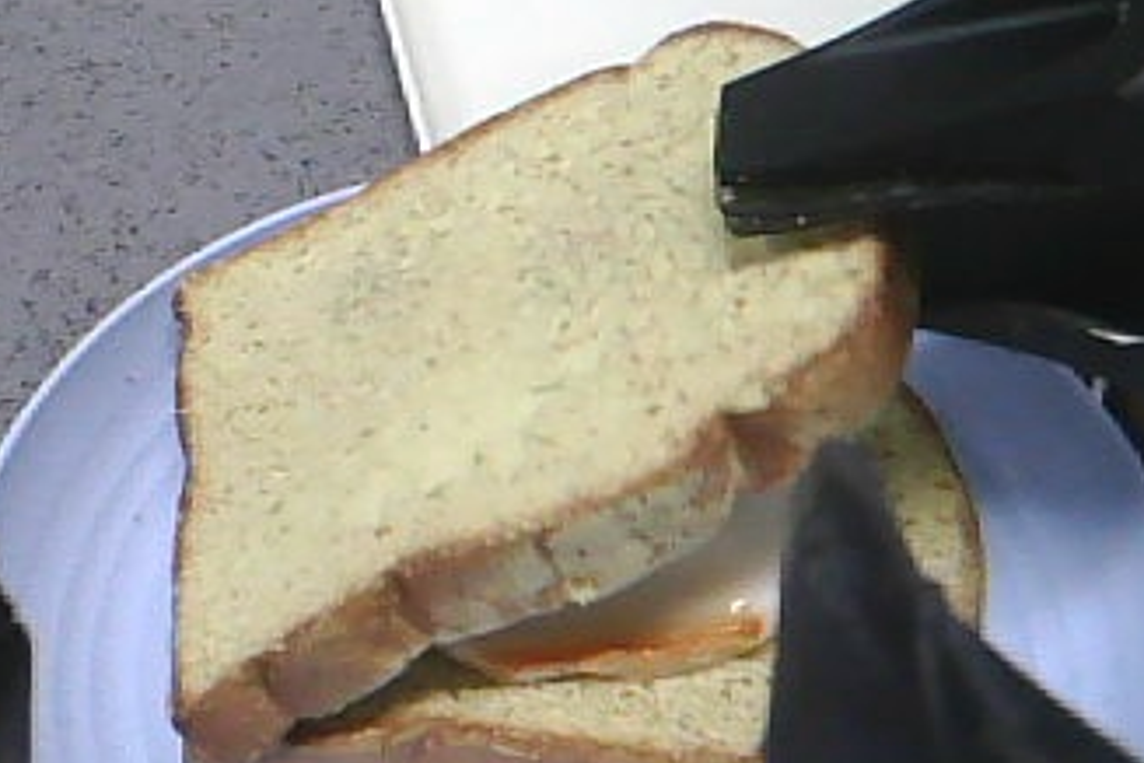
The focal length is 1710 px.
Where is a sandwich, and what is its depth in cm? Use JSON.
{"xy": [488, 397], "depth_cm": 29.0}
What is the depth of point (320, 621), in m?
0.277
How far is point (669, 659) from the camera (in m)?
0.300
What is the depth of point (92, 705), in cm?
32.1
